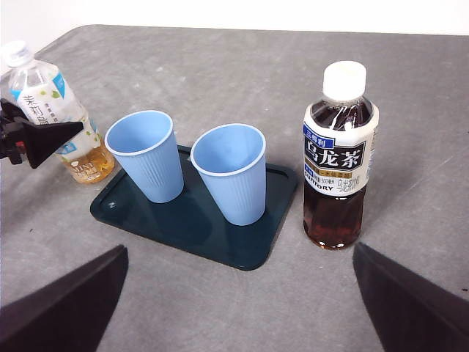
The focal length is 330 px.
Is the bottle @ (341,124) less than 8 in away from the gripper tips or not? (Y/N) Y
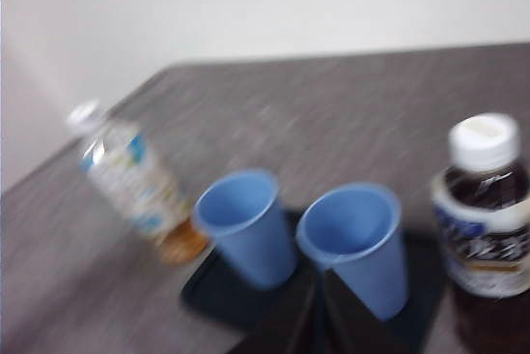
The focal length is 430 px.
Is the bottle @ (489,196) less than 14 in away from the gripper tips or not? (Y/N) Y
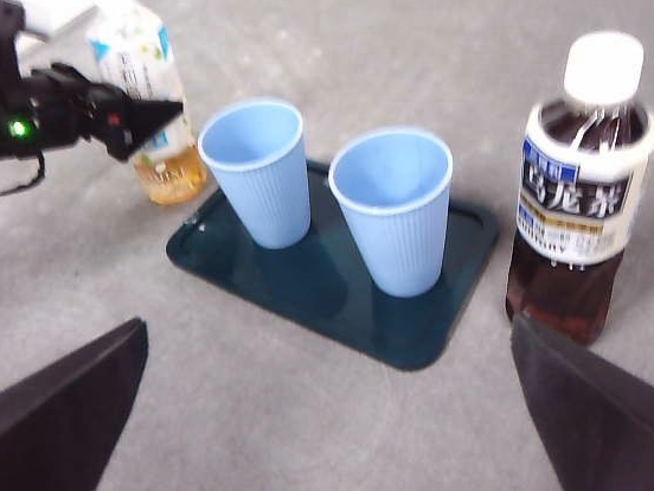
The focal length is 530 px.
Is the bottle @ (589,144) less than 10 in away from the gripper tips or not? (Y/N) Y
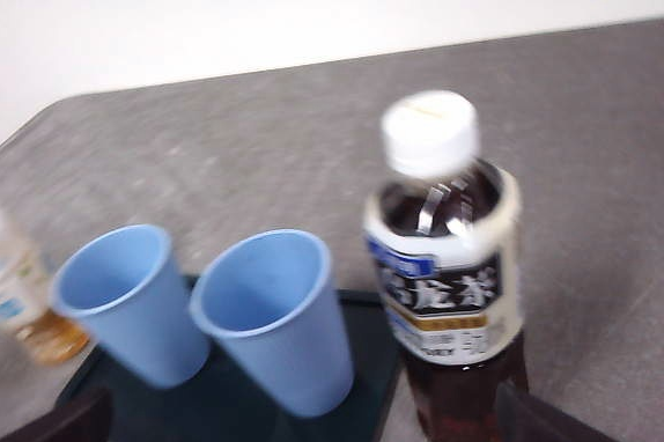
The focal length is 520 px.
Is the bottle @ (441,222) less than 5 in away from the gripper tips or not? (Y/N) Y
